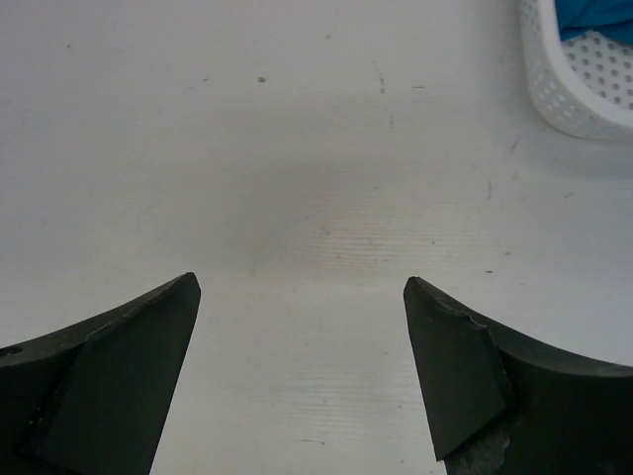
To reach the white perforated plastic basket at pixel (575, 89), which vertical direction in the picture must the teal cloth at pixel (609, 17) travel?
down

The gripper should back off from the white perforated plastic basket at pixel (575, 89); which way should it move sideways?
left

Which lateral direction should the end effector move to get clear of the teal cloth at pixel (609, 17)?
left

